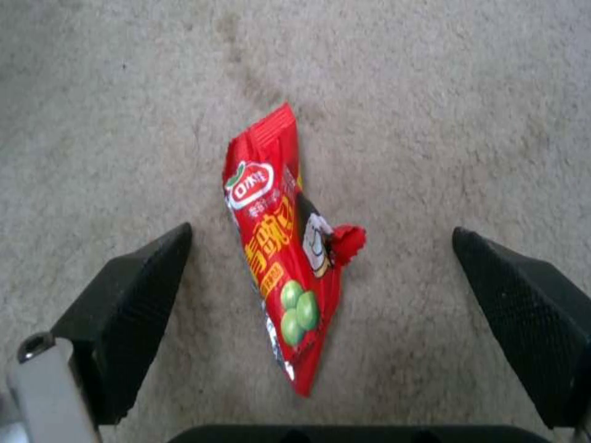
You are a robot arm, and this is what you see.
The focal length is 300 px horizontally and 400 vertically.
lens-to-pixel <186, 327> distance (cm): 13
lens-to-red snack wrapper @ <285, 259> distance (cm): 12
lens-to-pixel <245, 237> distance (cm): 13
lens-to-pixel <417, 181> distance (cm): 15
